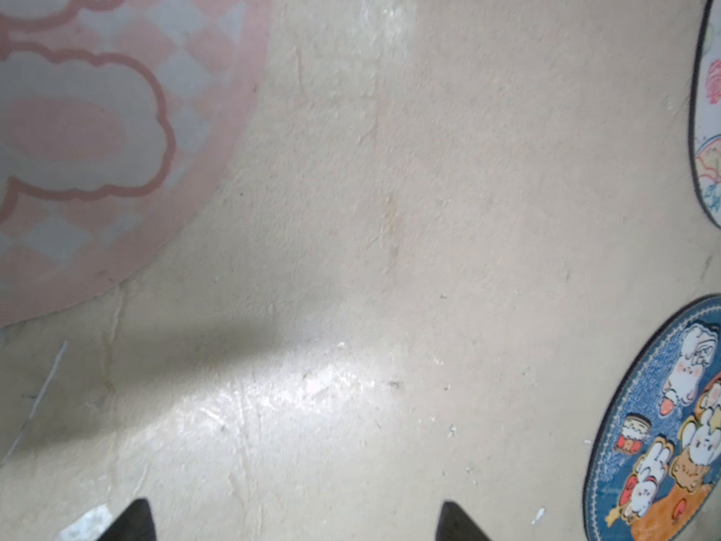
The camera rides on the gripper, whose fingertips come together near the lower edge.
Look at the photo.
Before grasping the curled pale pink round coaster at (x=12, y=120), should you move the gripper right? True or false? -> false
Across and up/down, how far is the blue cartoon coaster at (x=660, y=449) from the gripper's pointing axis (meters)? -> The in-plane displacement from the gripper axis to the blue cartoon coaster at (x=660, y=449) amounts to 0.224 meters to the right and 0.099 meters down.
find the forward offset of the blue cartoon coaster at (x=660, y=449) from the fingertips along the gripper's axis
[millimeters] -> 118 millimeters in the pointing direction.
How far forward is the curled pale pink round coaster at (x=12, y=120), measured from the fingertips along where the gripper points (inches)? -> The curled pale pink round coaster at (x=12, y=120): 1.4 inches.
